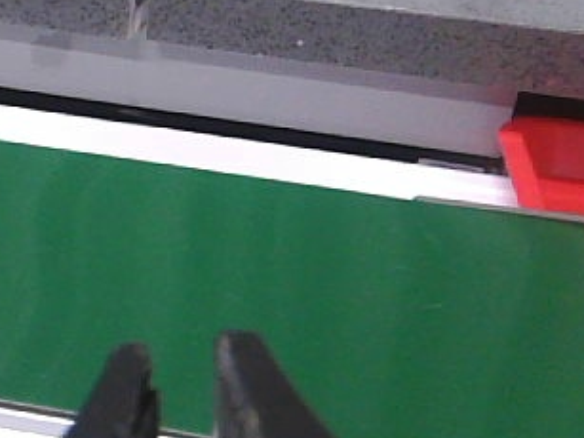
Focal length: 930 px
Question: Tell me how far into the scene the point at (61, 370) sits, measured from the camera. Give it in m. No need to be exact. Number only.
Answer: 0.27

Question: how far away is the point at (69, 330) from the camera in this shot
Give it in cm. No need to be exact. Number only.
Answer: 29

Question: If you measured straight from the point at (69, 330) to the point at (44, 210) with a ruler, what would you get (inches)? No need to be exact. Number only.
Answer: 3

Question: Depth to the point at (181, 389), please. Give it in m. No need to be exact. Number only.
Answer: 0.28

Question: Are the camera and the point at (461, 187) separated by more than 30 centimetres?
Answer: Yes.

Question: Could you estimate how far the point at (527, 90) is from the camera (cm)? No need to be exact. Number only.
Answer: 54

